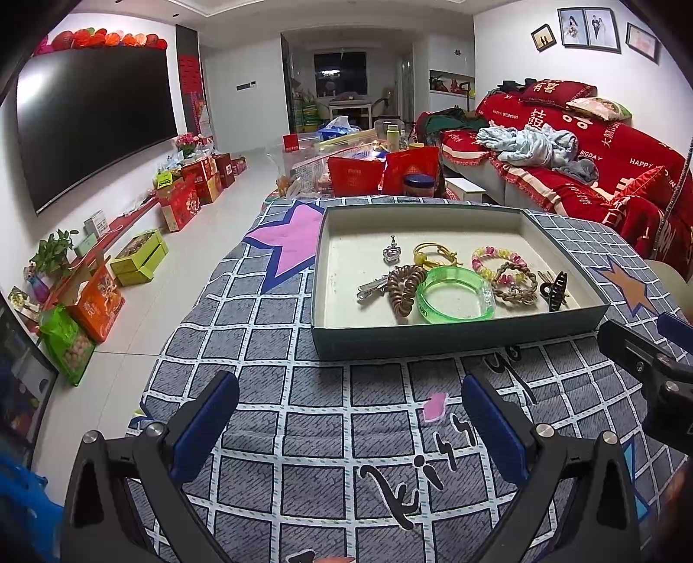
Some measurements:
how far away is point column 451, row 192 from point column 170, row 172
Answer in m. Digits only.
2.39
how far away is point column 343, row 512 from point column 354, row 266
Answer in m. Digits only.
0.23
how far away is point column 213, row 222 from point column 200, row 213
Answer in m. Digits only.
0.35
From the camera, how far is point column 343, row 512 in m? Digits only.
0.11
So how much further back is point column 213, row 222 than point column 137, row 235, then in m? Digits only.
0.40
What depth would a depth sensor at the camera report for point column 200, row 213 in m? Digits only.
1.98
